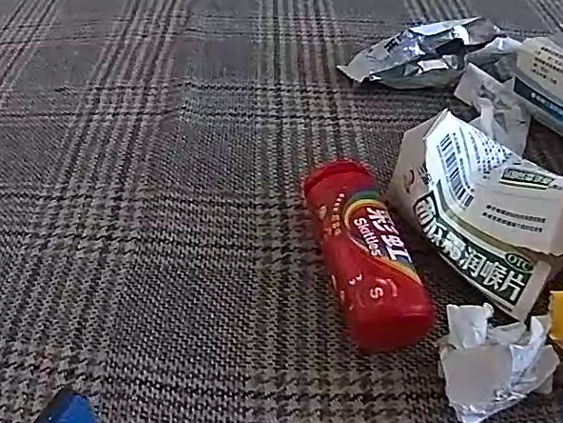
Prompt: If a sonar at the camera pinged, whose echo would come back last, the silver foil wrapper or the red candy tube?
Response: the silver foil wrapper

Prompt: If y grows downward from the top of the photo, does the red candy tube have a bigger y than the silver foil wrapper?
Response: yes

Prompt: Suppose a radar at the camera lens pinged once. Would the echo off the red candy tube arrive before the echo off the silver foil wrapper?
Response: yes

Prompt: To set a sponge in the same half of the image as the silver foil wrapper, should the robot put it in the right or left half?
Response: right

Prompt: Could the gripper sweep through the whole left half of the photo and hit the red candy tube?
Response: no

